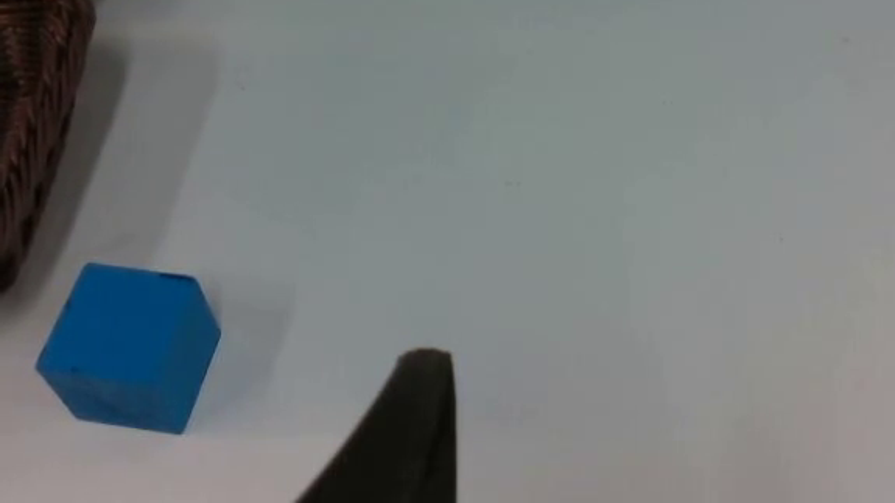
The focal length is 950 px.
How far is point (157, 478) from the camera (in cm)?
39.5
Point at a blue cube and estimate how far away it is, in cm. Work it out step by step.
Pixel: (133, 340)
Endpoints: (101, 421), (157, 273)
Span in pixels = sqrt((157 - 101)^2 + (421 - 273)^2) = 158 px
Physical span ≈ 6.7 cm
Distance = focal length * physical span / span in pixels = 950 * 6.7 / 158 = 40.3 cm
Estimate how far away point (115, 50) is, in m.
0.558
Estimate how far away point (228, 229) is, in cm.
47.4
